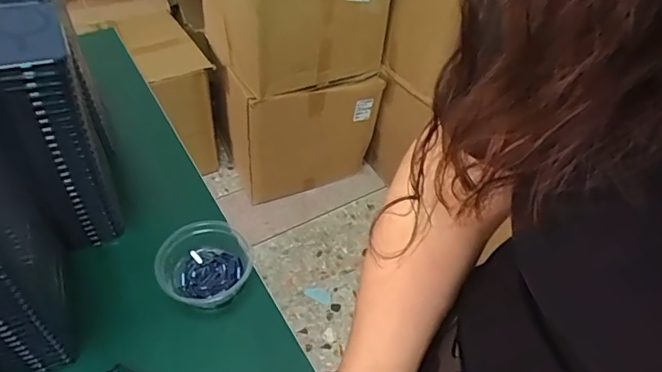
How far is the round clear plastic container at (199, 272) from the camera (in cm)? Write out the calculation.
Opposite edges: (153, 264), (253, 264)
Real span: about 11.9 cm
Span in pixels = 253 - 153 = 100 px
Focal length: about 480 px
Depth = focal length * real span / span in pixels = 480 * 11.9 / 100 = 57.1 cm
